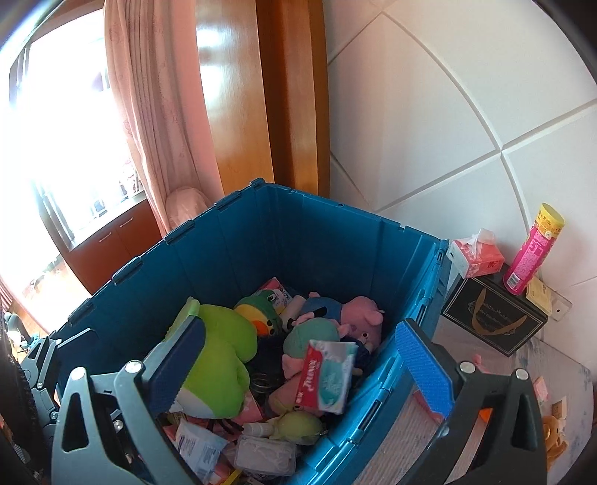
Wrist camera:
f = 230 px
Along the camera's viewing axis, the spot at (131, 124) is 747 mm out.
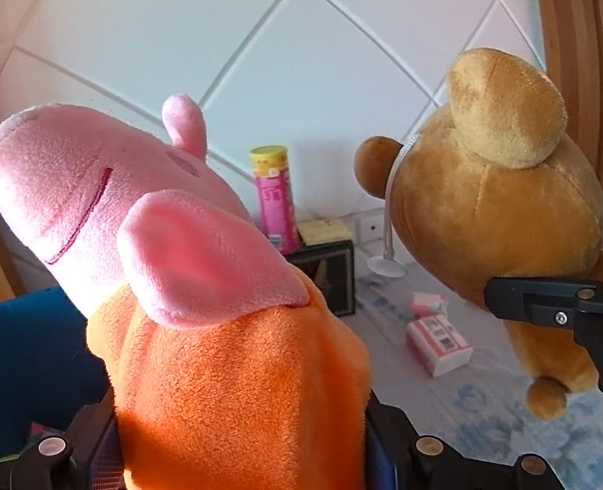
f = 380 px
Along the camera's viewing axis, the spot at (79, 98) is 606 mm out.
